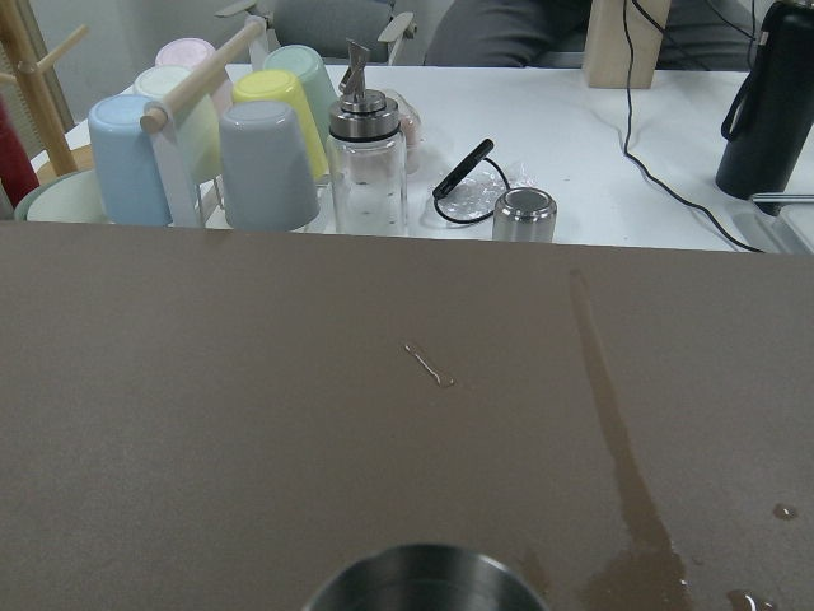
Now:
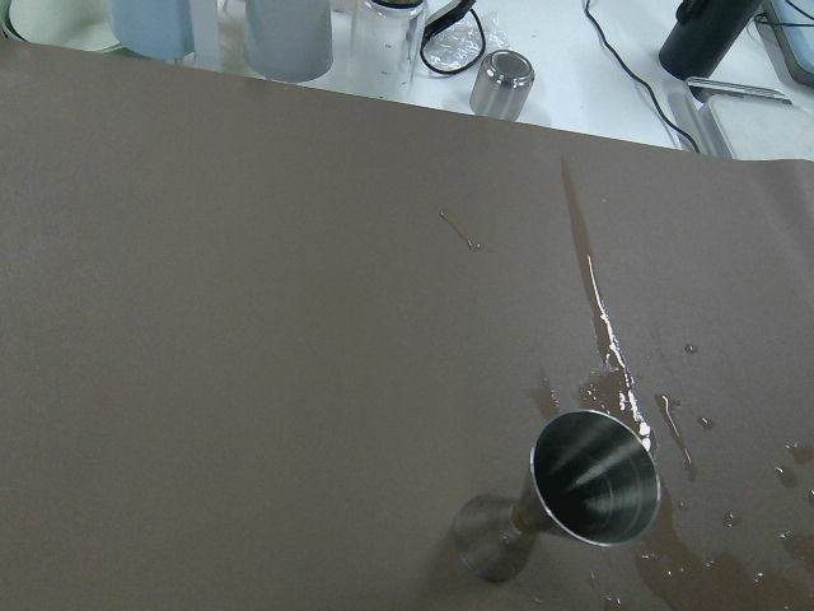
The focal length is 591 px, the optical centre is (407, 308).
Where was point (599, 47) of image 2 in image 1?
[643, 182]
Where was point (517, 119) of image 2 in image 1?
hidden
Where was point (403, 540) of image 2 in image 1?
out of view
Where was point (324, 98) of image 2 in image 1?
[286, 239]
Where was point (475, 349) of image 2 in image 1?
[426, 524]
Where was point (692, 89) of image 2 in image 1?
[761, 206]
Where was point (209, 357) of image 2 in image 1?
[48, 542]
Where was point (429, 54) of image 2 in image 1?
[446, 206]
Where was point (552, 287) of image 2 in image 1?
[552, 429]
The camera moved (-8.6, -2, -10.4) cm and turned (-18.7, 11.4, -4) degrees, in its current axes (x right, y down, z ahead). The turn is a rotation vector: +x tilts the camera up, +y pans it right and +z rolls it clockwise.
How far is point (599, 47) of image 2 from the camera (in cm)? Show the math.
In image 1: (643, 182)
Lens distortion: small
With the camera's turn undone = (643, 182) rotated by (18.7, -11.4, 4) degrees = (551, -13)
Disparity in y = -13 - 47 = -60 px
Pixels from centre = -13 - 308 = -321 px
Depth = (focal length · move down - pixels from centre · move ahead) / disparity = (591 · (-2) - (-321) · (-10.4)) / (-60) = (-1182 - 3338.4) / (-60) = -4520.4 / (-60) = 75.3 cm
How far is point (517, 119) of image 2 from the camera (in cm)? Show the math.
In image 1: hidden, so can't triangulate
Depth by eye ≈ 63.0 cm
